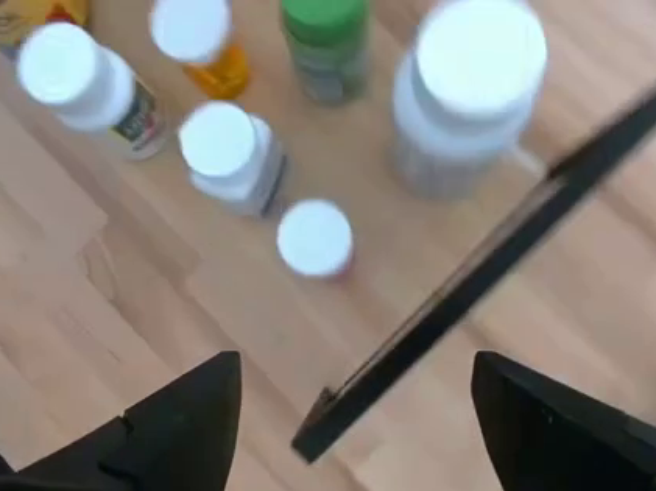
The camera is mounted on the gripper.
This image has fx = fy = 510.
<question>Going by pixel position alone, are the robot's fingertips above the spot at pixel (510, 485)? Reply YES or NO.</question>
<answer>YES</answer>
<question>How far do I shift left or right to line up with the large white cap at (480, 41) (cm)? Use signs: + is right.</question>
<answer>5.4</answer>
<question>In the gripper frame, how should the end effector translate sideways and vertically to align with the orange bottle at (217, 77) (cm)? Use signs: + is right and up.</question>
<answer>(-7.3, 6.7)</answer>
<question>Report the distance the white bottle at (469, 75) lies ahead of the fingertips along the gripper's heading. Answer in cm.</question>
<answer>11.9</answer>
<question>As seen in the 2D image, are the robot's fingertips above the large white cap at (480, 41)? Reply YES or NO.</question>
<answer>NO</answer>
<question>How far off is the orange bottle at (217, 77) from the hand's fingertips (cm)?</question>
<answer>26.2</answer>
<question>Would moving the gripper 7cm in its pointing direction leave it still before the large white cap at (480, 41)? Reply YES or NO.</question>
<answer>YES</answer>
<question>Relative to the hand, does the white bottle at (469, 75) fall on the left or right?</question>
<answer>right</answer>
